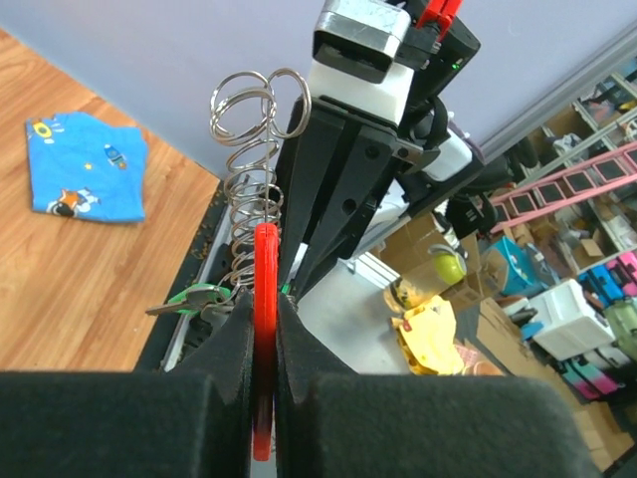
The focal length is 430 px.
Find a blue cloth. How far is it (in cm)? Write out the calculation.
Location: (86, 153)
Edge pixels: (30, 164), (144, 169)
Apparent size = √((144 - 30)² + (169 - 164)²) = 114 px
Real size ≈ 16.0 cm
Depth = focal length × real size / apparent size = 430 × 16.0 / 114 = 60.4 cm
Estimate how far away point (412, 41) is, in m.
0.20
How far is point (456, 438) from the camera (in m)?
0.03
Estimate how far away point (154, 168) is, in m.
0.73
